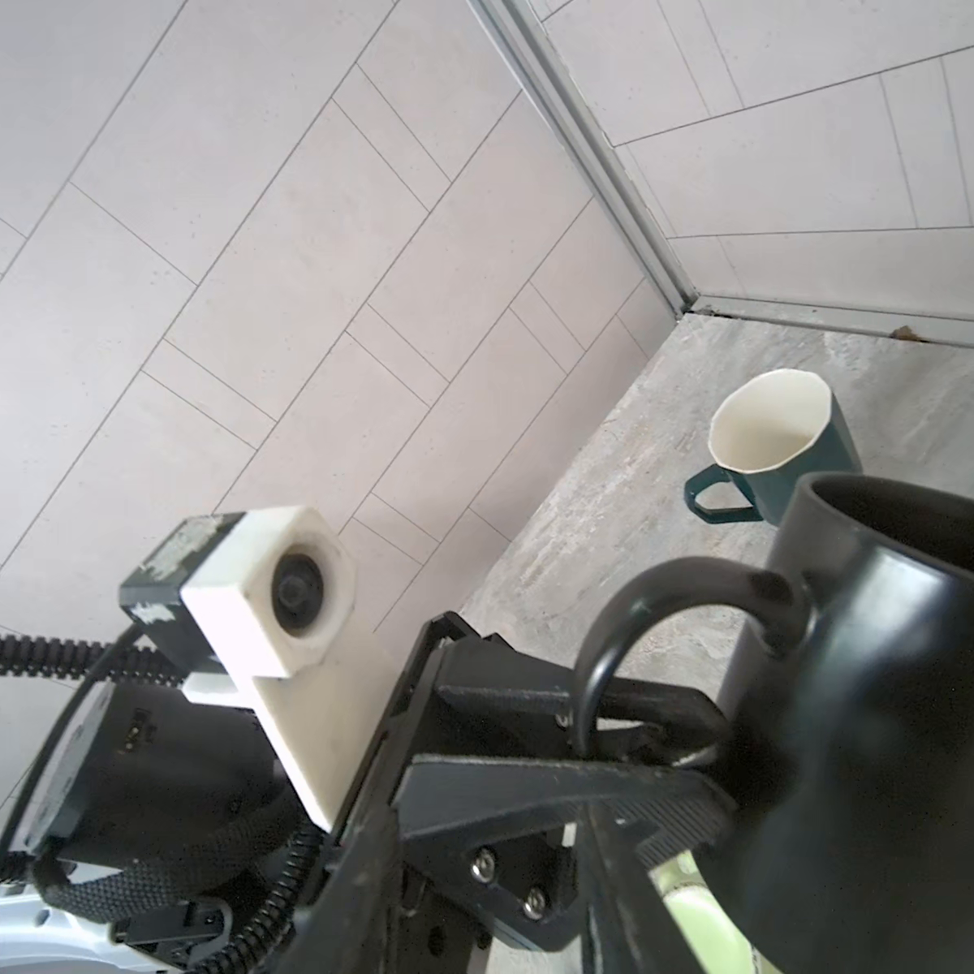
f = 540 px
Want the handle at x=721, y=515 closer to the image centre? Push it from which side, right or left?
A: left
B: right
B
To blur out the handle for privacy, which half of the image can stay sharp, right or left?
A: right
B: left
B
